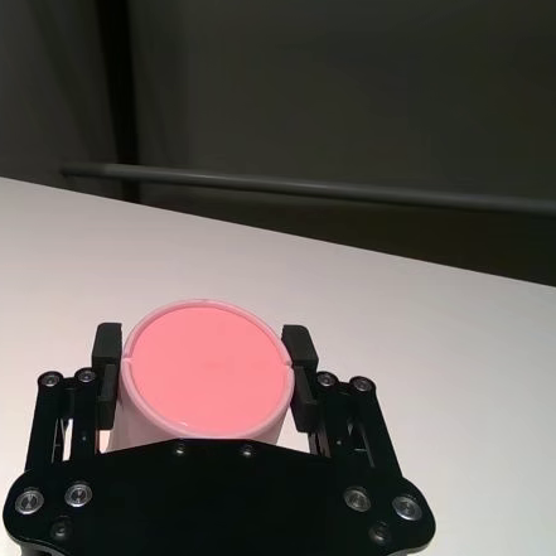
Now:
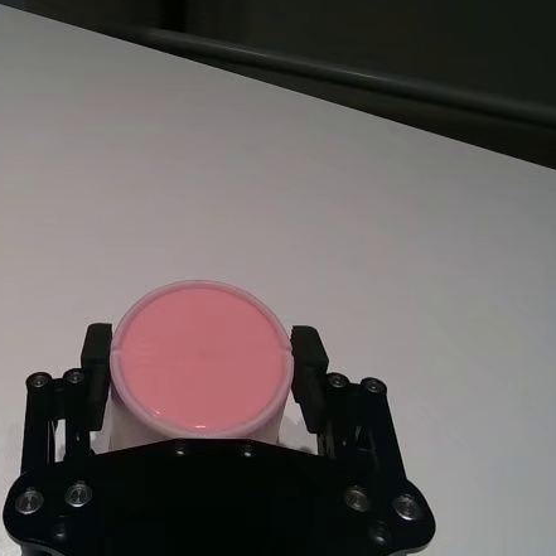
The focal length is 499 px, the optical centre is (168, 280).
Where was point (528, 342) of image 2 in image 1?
[420, 419]
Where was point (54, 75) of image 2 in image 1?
[18, 230]
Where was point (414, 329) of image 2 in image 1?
hidden
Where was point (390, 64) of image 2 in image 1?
[319, 167]
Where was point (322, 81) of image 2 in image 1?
[258, 193]
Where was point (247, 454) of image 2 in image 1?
on the gripper
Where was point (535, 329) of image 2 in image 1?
[425, 408]
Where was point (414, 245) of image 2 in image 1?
[322, 346]
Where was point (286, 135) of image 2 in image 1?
[213, 261]
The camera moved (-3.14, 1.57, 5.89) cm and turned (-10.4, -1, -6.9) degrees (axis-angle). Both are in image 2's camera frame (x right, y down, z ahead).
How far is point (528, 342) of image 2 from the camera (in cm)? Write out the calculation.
Same point in image 1: (420, 419)
Lens distortion: too large to triangulate
Estimated depth: about 24.4 cm
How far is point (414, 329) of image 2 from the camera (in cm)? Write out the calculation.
Same point in image 1: hidden, so can't triangulate
Estimated depth: about 24.8 cm
